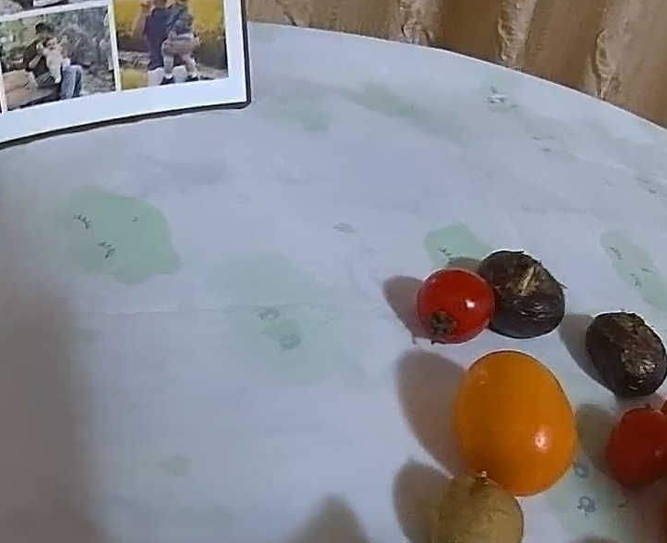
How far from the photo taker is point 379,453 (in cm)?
16.6

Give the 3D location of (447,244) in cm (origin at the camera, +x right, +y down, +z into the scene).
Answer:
(5.4, -1.4, 26.7)

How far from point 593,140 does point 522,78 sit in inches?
3.23

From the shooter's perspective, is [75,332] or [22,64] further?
[22,64]

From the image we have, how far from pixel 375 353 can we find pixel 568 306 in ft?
0.363

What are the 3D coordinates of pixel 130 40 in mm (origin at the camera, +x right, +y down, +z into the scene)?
(-107, -137, 295)

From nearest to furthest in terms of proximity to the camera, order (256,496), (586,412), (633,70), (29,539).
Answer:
(29,539) → (256,496) → (586,412) → (633,70)

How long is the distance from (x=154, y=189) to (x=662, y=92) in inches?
34.58

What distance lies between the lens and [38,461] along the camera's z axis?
0.451 ft

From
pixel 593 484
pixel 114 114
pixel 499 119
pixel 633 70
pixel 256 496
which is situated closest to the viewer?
pixel 256 496

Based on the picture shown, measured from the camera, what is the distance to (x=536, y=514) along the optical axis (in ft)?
0.530

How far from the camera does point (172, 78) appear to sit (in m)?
0.317

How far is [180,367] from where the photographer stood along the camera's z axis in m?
0.176

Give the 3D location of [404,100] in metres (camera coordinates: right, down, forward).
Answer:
(0.055, -0.127, 0.409)

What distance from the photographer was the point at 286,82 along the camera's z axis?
0.394 m

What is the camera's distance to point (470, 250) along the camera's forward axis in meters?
0.268

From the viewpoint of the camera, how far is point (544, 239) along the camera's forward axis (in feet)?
0.970

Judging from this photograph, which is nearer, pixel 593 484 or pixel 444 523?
pixel 444 523

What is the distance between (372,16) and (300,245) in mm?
478

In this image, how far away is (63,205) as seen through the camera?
23.6 centimetres

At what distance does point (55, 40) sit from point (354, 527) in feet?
0.925

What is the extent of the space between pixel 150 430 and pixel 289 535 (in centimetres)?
5.1

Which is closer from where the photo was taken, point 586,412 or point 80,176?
point 586,412
